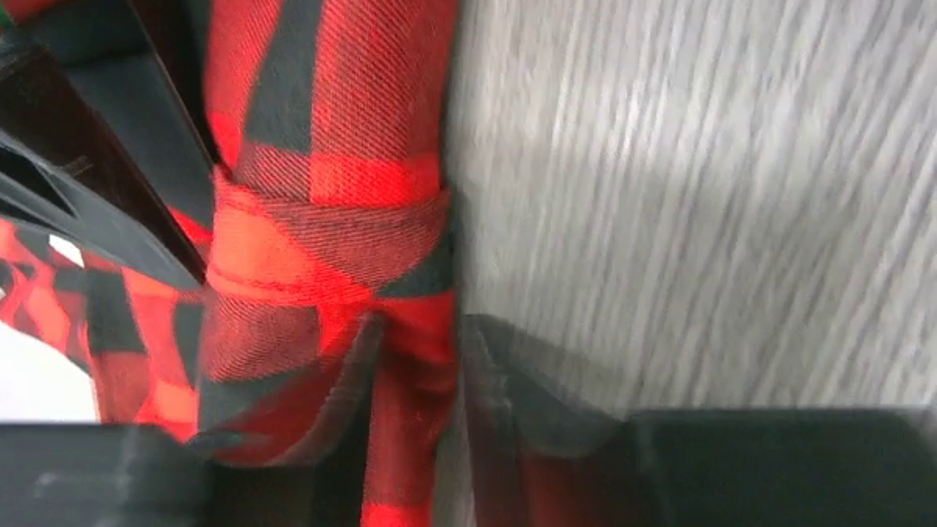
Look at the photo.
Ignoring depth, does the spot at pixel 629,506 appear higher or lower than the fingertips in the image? lower
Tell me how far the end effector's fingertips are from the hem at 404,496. 4.2 centimeters
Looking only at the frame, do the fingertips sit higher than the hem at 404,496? yes
